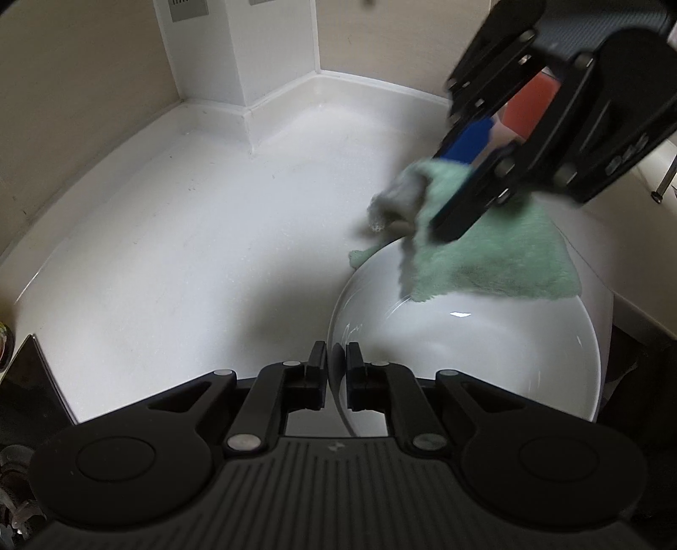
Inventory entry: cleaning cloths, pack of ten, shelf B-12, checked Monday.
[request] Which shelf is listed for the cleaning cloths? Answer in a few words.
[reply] Shelf B-12
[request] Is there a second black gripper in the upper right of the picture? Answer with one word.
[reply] Yes
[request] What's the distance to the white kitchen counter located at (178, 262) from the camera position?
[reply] about 275 millimetres
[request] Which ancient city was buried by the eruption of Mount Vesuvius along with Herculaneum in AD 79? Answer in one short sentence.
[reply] Pompeii was buried along with Herculaneum.
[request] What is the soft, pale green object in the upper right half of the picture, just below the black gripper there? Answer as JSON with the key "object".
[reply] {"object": "cloth"}
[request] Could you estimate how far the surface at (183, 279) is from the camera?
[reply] about 265 millimetres
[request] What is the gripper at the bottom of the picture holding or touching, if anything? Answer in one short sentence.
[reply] Its fingertips are at the rim of a white, shiny dish.
